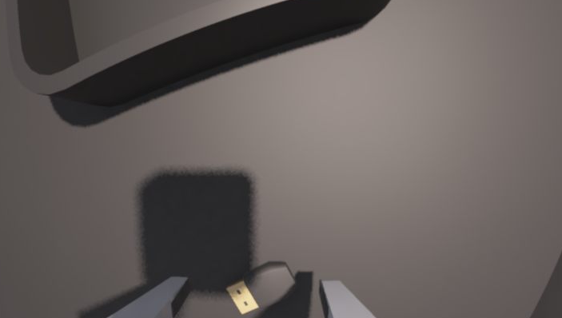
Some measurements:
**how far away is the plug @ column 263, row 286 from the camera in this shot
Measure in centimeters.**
13.6 centimeters

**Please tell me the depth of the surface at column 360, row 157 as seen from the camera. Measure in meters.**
0.143 meters

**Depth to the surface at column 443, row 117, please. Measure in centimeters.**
14.2 centimeters

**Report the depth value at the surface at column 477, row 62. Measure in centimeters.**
14.1 centimeters

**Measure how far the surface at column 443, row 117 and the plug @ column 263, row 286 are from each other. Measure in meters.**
0.108 meters

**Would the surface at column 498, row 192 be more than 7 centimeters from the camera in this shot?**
yep

